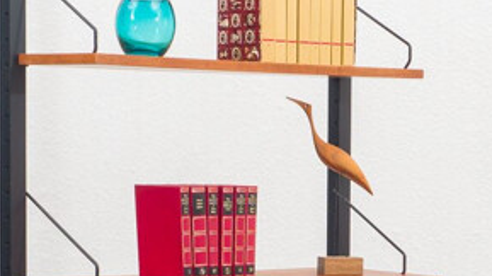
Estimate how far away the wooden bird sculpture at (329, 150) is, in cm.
377.1
